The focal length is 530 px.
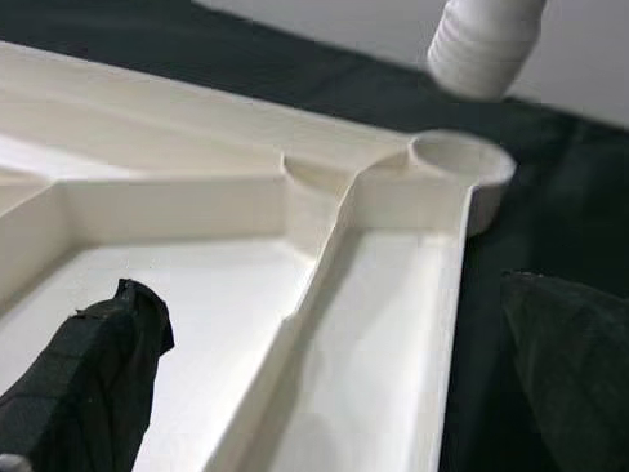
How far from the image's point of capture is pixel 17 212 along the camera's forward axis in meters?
0.215

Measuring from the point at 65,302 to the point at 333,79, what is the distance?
383 millimetres

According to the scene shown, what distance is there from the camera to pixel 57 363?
0.223 ft

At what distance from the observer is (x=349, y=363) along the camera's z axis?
19.0cm

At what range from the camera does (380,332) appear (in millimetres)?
205

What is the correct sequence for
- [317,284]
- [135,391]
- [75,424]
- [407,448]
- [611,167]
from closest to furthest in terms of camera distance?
1. [75,424]
2. [135,391]
3. [407,448]
4. [317,284]
5. [611,167]

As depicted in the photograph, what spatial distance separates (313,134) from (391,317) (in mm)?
136

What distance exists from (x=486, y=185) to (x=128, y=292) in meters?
0.231

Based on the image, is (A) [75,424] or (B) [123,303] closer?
(A) [75,424]

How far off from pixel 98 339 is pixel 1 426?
0.056 ft

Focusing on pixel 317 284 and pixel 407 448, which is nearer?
pixel 407 448

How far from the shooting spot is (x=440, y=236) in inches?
10.54

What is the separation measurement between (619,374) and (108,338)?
0.234ft

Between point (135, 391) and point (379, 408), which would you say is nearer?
point (135, 391)

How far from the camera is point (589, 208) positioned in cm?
34.0

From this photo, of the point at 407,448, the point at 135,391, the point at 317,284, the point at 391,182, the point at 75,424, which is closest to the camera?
the point at 75,424

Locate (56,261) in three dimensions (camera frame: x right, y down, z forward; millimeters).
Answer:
(-116, 11, 231)

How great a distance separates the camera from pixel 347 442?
0.527 feet

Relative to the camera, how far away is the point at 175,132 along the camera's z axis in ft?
1.057

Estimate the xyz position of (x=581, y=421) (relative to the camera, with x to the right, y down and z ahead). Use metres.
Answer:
(0.039, 0.027, 0.077)

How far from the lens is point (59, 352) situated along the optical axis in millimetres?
70

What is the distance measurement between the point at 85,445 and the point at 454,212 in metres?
0.234

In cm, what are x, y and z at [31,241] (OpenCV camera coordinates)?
(-12.2, 0.2, 22.1)
